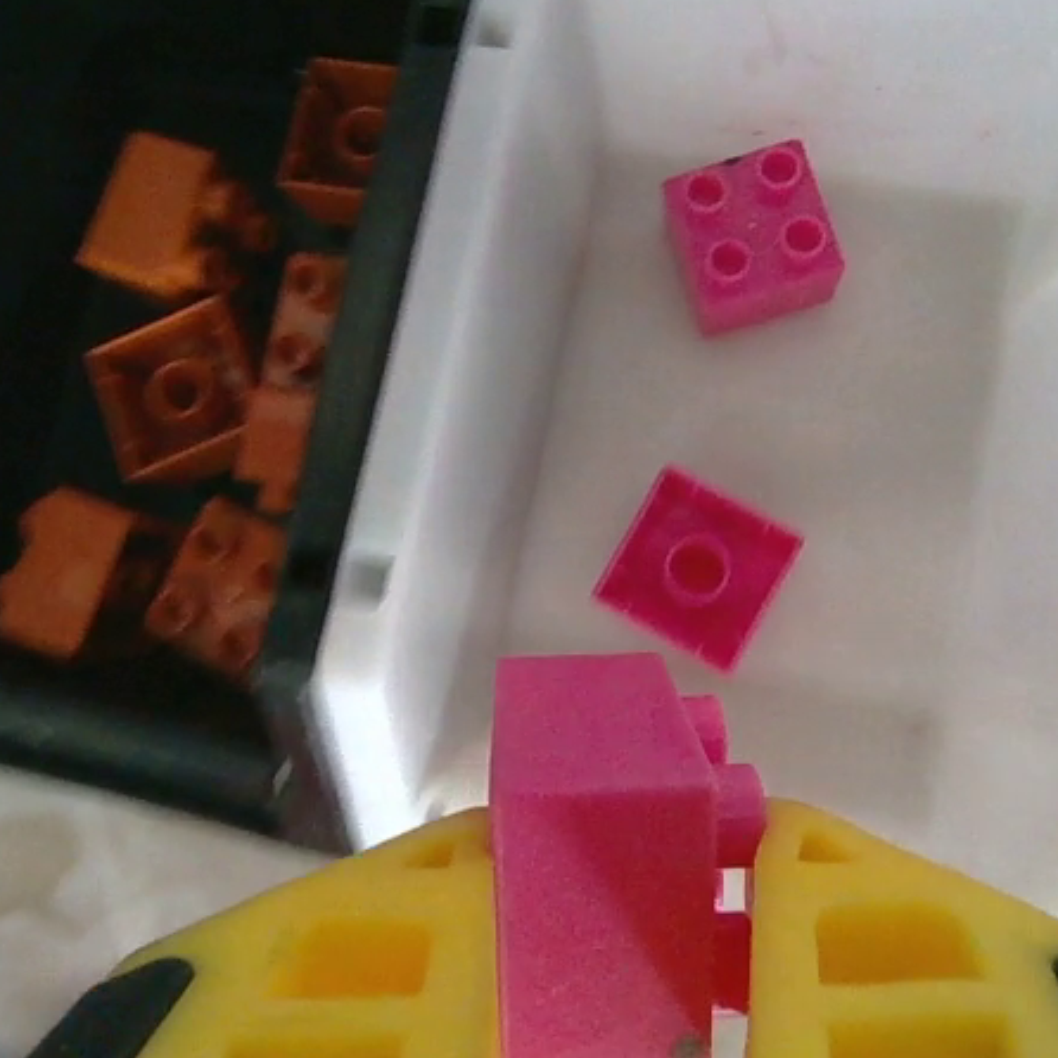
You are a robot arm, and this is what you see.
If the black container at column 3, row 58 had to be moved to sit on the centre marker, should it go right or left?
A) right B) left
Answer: A) right
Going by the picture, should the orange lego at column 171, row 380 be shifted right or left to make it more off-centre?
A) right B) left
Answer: B) left
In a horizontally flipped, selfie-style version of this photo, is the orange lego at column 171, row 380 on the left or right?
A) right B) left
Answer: A) right
